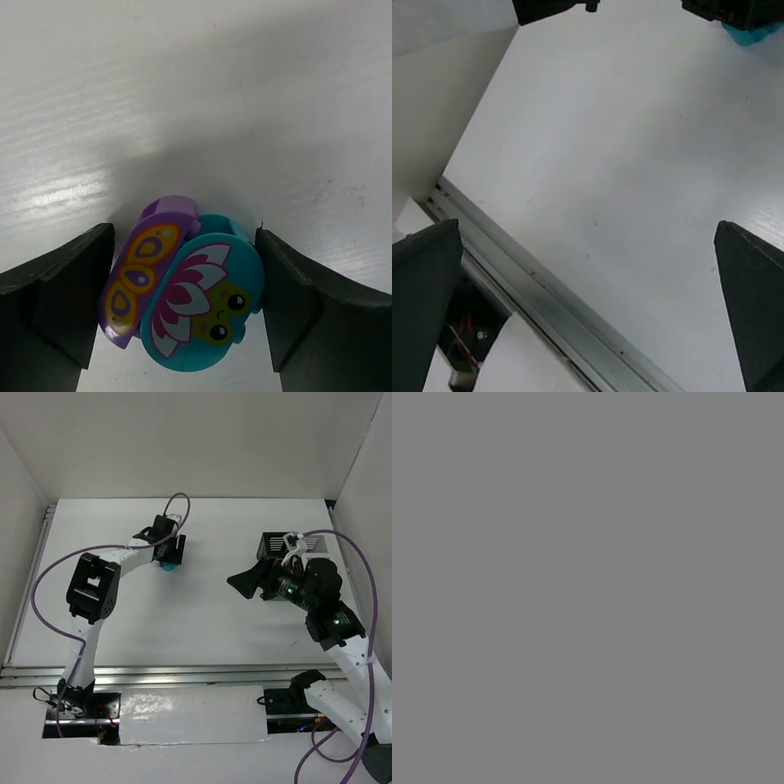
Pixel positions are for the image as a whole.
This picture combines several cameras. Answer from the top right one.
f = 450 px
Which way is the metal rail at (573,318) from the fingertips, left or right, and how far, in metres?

Approximately 0.031 metres to the left.

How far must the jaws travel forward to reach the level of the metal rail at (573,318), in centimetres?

12.0 centimetres more.

